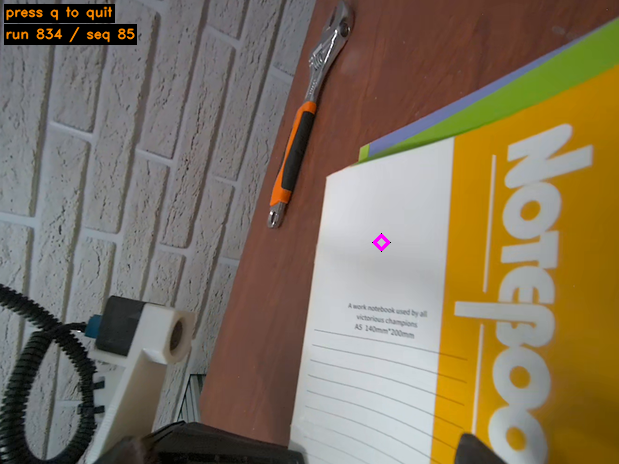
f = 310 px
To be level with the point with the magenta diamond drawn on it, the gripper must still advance 0.108 m.
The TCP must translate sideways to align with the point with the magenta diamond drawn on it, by 0.045 m to the right.
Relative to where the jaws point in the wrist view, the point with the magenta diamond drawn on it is 0.023 m up.
